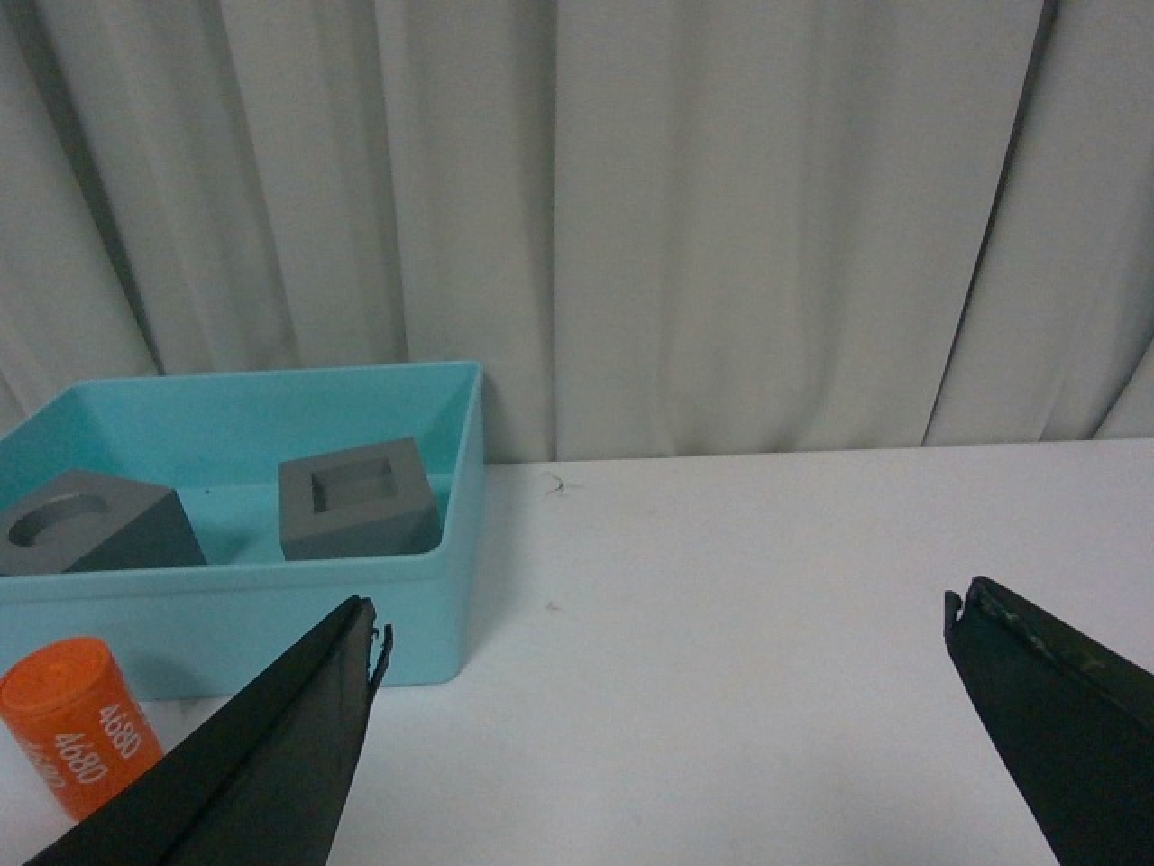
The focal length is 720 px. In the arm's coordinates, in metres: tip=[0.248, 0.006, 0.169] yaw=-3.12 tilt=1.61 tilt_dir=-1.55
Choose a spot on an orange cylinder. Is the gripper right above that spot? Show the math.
Orange cylinder: at (69, 711)
Going straight down, the gripper lands: below the picture
Error right in the picture ~ -0.238 m
Error up in the picture ~ 0.143 m
Picture right, in the arm's axes = (cos(yaw), sin(yaw)) = (cos(-3.12), sin(-3.12)) = (-1.000, -0.022)
Picture up, in the arm's axes = (-sin(yaw), cos(yaw)) = (0.022, -1.000)
Move = error right * picture right + error up * picture up = -0.238 * (-1.000, -0.022) + 0.143 * (0.022, -1.000) = (0.241, -0.138) m
Target = tip + move = (0.248, 0.006) + (0.241, -0.138) = (0.489, -0.132) m
Length of the move = sqrt(0.241**2 + (-0.138)**2) = 0.278 m
Lined up (within 0.02 m)? 0.278 >= 0.02, so no
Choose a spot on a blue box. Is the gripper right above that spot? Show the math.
Blue box: at (190, 630)
Going straight down, the gripper lands: below the picture
Error right in the picture ~ -0.220 m
Error up in the picture ~ 0.209 m
Picture right, in the arm's axes = (cos(yaw), sin(yaw)) = (cos(-3.12), sin(-3.12)) = (-1.000, -0.022)
Picture up, in the arm's axes = (-sin(yaw), cos(yaw)) = (0.022, -1.000)
Move = error right * picture right + error up * picture up = -0.220 * (-1.000, -0.022) + 0.209 * (0.022, -1.000) = (0.225, -0.204) m
Target = tip + move = (0.248, 0.006) + (0.225, -0.204) = (0.473, -0.198) m
Length of the move = sqrt(0.225**2 + (-0.204)**2) = 0.304 m
Lined up (within 0.02 m)? 0.304 >= 0.02, so no
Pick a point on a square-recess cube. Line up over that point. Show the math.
Square-recess cube: at (357, 500)
Going straight down, the gripper lands: below the picture
Error right in the picture ~ -0.153 m
Error up in the picture ~ 0.304 m
Picture right, in the arm's axes = (cos(yaw), sin(yaw)) = (cos(-3.12), sin(-3.12)) = (-1.000, -0.022)
Picture up, in the arm's axes = (-sin(yaw), cos(yaw)) = (0.022, -1.000)
Move = error right * picture right + error up * picture up = -0.153 * (-1.000, -0.022) + 0.304 * (0.022, -1.000) = (0.160, -0.301) m
Target = tip + move = (0.248, 0.006) + (0.160, -0.301) = (0.408, -0.295) m
Length of the move = sqrt(0.160**2 + (-0.301)**2) = 0.341 m
Lined up before the move (within 0.02 m)? 0.341 >= 0.02, so no
